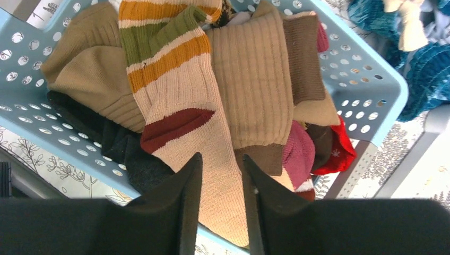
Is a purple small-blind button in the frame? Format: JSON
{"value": false}

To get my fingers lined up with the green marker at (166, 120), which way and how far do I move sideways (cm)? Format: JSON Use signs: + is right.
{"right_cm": null}

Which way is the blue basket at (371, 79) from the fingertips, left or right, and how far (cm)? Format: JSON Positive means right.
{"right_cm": 14.4}

